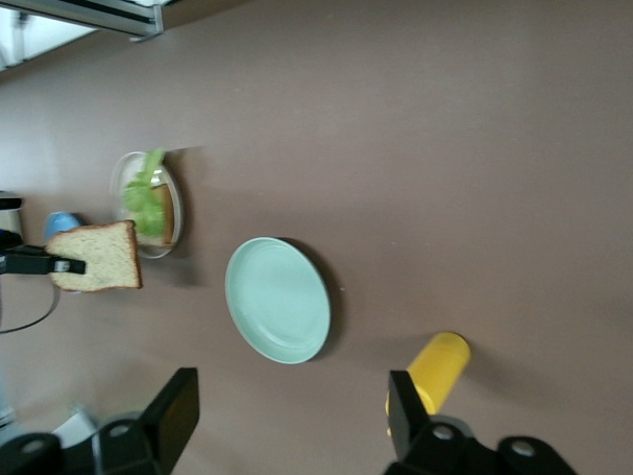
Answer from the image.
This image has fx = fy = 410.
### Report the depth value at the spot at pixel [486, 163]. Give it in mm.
425 millimeters.

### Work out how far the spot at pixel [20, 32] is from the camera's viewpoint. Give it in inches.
37.2 inches.

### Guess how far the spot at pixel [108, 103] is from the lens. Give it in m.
0.797 meters.

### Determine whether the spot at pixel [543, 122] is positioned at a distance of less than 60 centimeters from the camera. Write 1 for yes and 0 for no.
1

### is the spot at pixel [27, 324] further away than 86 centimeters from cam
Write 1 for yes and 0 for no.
1

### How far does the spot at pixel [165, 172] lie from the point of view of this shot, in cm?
69.7 centimeters.

